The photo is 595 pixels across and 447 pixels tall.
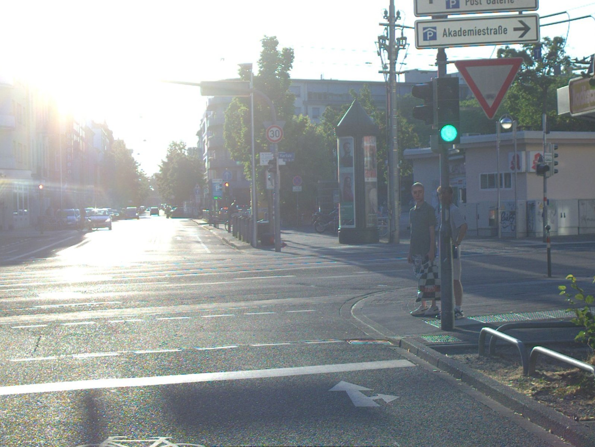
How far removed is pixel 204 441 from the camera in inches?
336

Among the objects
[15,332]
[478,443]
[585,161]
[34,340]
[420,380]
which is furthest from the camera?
[585,161]

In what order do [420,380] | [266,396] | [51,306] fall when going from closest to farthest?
1. [266,396]
2. [420,380]
3. [51,306]

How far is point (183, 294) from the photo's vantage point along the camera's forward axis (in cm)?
2243

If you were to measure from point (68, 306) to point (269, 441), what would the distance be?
38.9ft

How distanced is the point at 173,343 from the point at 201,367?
8.47ft

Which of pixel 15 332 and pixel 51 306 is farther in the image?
pixel 51 306

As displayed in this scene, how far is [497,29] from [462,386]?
5636mm

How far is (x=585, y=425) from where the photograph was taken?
895 cm

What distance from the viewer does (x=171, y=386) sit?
435 inches

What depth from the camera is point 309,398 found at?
10.5m

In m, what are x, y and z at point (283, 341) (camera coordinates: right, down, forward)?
(-0.16, 1.36, 14.88)

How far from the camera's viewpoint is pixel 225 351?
13992mm

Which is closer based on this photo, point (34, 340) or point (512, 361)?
point (512, 361)

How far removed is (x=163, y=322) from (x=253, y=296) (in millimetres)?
4553

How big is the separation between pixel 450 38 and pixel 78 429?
8.28 meters

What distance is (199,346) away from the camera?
47.2 feet

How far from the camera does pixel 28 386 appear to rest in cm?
1093

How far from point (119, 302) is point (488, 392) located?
36.2ft

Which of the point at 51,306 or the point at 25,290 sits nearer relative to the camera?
the point at 51,306

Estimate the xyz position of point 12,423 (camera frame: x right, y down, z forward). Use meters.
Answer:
(-2.07, 1.44, 9.25)

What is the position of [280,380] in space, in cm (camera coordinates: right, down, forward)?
(-15, 141, 1153)

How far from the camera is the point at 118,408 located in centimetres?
984
